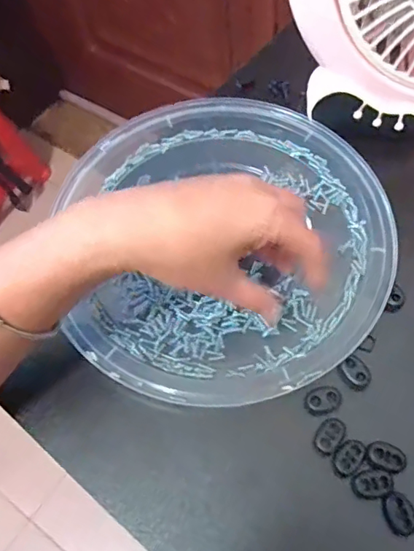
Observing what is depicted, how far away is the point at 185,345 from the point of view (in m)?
0.323

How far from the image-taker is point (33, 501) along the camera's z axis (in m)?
1.031

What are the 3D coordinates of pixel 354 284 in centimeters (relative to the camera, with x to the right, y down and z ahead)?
(10.1, 0.6, 33.3)

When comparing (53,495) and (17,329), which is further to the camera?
(53,495)

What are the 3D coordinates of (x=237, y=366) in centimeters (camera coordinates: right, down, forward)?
(2.0, 5.8, 31.6)

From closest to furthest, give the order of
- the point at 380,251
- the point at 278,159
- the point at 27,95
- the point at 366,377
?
the point at 366,377 < the point at 380,251 < the point at 278,159 < the point at 27,95

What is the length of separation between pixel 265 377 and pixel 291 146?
192 mm

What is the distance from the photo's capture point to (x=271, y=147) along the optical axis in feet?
1.301

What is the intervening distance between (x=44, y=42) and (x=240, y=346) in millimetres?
1422

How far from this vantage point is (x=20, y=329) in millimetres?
255

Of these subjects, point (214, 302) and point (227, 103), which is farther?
point (227, 103)

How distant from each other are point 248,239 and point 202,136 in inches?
6.81

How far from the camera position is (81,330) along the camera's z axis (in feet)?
1.084

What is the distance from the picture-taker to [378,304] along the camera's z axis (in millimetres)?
317

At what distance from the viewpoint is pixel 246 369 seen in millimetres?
313

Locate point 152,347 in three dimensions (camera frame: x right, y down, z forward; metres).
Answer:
(-0.035, 0.047, 0.326)

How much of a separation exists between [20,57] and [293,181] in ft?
4.464

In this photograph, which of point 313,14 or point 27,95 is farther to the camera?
point 27,95

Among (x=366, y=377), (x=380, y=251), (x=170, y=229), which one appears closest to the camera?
(x=170, y=229)

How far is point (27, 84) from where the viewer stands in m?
1.504

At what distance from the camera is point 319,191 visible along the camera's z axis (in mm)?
370

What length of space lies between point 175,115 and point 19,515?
837mm

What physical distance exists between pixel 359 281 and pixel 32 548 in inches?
34.13
